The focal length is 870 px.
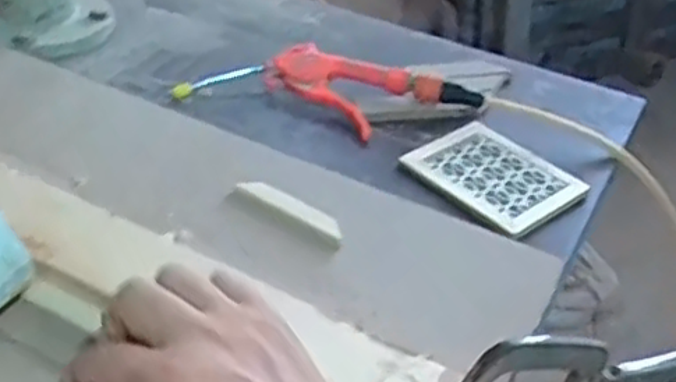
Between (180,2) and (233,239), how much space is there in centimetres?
40.0

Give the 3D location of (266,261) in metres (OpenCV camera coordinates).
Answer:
(-0.049, 0.048, 0.596)

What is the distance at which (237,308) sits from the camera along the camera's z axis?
42.3cm

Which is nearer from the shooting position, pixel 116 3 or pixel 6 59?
pixel 6 59

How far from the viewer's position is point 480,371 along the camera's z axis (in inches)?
18.02

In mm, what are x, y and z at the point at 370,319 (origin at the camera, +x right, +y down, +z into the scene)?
(21, 85, 576)

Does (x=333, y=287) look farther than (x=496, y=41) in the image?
No

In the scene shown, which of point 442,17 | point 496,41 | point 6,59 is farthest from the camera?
point 442,17

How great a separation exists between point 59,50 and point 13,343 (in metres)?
0.370

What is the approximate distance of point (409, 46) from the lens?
89.2cm

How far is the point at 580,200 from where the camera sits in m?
0.701

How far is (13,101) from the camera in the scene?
687 millimetres

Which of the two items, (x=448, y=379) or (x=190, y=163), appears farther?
(x=190, y=163)

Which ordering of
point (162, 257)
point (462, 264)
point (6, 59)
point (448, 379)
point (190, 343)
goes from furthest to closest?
point (6, 59) → point (462, 264) → point (162, 257) → point (448, 379) → point (190, 343)

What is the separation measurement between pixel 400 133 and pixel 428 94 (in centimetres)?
4.4

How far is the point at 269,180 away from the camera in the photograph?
25.56 inches

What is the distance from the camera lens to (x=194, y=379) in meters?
0.378

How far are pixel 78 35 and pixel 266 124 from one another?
0.204 meters

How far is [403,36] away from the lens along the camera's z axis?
35.58 inches

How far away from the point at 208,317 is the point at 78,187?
0.265m

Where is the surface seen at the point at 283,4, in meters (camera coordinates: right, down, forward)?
(-0.058, -0.197, 0.922)

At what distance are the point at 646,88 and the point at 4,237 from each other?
2.058 meters

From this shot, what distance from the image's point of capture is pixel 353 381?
0.491 m
